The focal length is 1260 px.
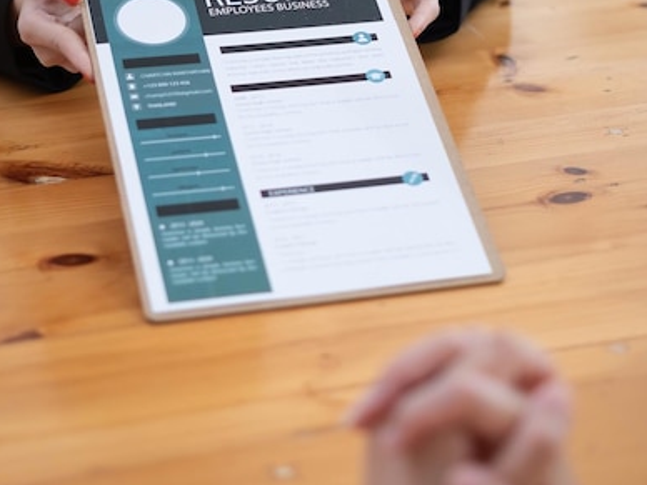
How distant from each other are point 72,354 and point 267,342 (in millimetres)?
121

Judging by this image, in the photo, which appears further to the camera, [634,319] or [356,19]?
[356,19]

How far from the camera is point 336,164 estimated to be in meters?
0.89

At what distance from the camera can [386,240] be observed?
85 centimetres

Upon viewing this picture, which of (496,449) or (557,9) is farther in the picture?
(557,9)

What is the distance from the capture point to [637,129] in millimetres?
1024

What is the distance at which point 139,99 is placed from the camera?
901mm

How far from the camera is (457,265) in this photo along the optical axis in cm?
85

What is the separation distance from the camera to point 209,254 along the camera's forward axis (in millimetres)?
828

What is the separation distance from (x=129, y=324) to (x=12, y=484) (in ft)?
0.50

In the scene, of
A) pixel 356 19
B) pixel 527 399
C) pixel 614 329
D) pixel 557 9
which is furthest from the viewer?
pixel 557 9

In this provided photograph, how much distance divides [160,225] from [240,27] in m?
0.20

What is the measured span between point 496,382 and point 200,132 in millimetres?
395

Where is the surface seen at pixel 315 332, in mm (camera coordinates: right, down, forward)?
(-5, 57, 795)

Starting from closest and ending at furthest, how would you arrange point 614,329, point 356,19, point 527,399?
point 527,399, point 614,329, point 356,19

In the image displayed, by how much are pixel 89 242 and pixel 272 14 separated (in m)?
0.24

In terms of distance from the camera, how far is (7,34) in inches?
41.1

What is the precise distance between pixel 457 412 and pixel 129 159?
15.6 inches

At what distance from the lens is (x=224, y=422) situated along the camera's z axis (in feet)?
2.37

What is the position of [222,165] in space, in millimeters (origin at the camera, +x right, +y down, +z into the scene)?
(-70, -54, 875)

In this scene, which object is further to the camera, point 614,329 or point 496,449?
point 614,329

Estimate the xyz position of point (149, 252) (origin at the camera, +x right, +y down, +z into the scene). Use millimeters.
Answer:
(-114, 7, 822)

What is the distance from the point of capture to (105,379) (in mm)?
753
